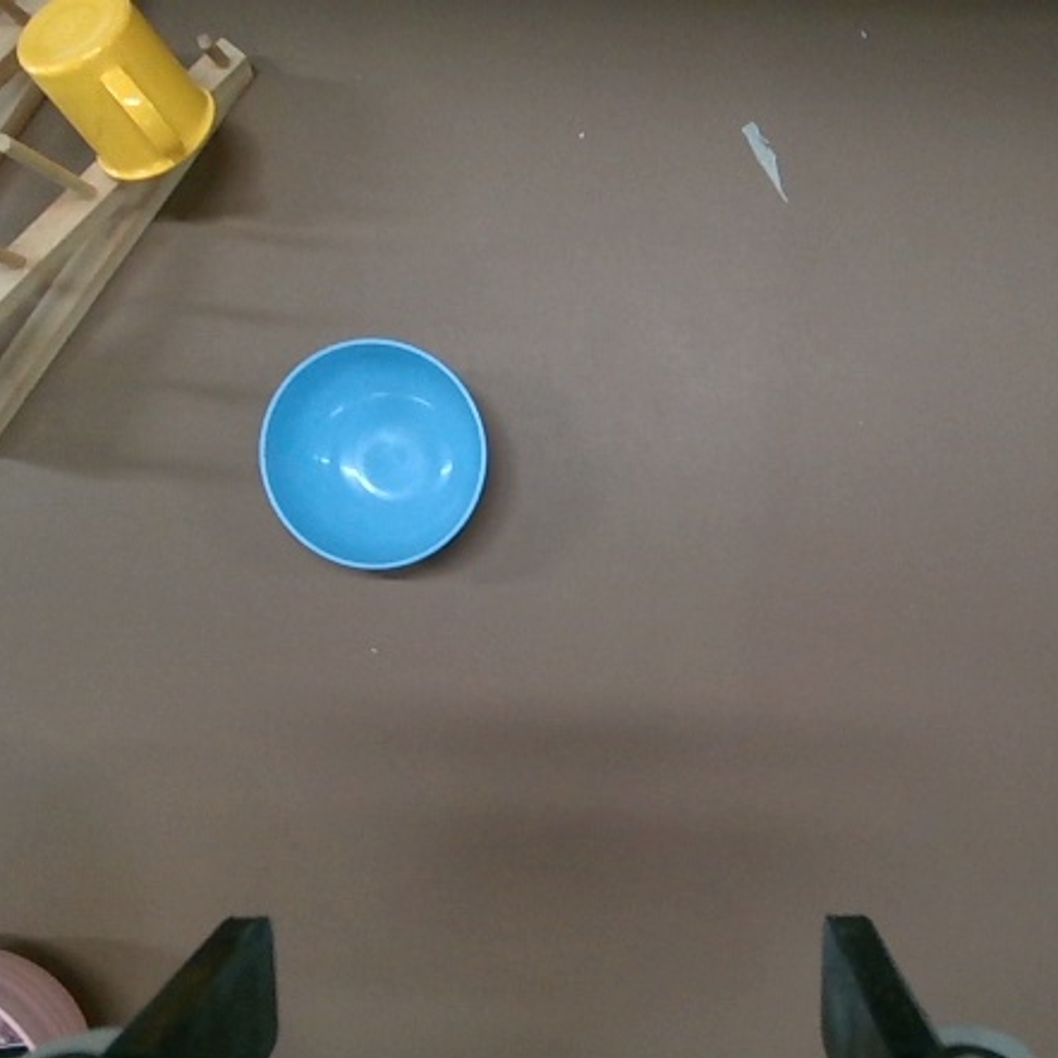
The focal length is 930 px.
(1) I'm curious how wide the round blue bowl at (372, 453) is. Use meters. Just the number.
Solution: 0.13
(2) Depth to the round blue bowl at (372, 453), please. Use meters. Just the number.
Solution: 0.58
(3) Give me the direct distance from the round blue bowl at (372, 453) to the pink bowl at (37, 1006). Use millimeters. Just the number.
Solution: 399
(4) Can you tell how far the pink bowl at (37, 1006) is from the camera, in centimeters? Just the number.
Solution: 57
